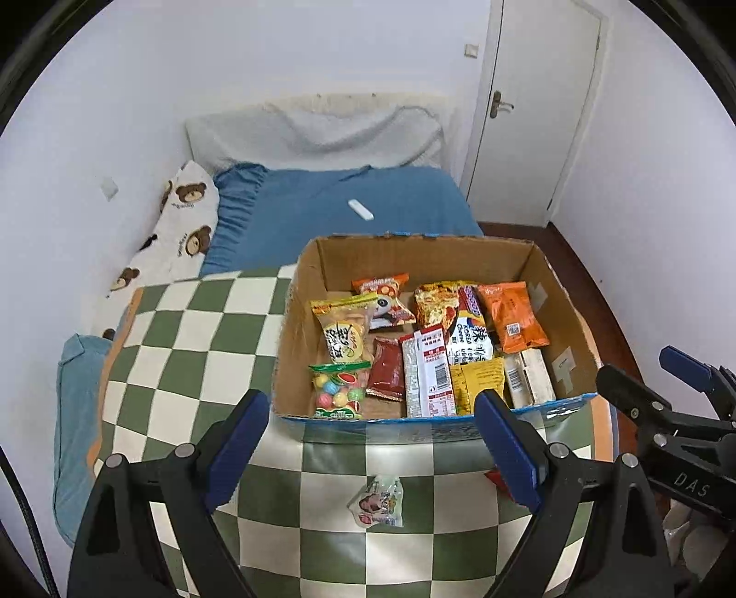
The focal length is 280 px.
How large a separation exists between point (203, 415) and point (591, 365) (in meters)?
0.48

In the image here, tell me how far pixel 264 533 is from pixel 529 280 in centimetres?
50.3

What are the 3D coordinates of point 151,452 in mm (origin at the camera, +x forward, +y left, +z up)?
(263, 301, -192)

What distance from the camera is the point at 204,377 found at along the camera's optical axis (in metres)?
0.34

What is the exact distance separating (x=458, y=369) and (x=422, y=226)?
0.92 m

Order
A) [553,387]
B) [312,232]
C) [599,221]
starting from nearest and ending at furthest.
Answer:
[553,387]
[312,232]
[599,221]

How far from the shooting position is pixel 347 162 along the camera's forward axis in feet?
4.61

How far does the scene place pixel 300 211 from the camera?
3.819 feet

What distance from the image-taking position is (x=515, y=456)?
0.07 meters

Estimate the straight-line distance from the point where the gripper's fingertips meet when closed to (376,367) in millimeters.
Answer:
211

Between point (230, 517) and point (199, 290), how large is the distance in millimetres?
368

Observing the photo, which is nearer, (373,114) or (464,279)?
(464,279)

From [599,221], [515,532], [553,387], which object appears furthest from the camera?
[599,221]

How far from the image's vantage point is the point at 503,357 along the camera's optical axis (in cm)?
31.4

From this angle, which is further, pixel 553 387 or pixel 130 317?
pixel 130 317

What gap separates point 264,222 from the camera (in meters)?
1.11

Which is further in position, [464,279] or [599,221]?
[599,221]

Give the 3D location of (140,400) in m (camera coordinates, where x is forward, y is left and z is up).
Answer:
(0.304, 0.345, -0.133)

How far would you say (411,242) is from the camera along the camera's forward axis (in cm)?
37.6

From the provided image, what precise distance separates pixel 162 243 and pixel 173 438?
0.99 m

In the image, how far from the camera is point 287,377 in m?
0.27

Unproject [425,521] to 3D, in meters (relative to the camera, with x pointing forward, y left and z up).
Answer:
(0.251, -0.060, -0.235)

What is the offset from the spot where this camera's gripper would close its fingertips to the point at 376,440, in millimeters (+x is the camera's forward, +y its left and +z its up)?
(152, -5, -103)

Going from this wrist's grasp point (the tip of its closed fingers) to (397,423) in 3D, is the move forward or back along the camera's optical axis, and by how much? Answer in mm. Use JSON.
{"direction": "forward", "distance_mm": 90}

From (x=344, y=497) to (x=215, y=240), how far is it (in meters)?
1.12

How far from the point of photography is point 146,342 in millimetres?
366

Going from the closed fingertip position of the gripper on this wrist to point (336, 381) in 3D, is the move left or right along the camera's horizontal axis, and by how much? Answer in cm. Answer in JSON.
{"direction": "left", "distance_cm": 3.9}
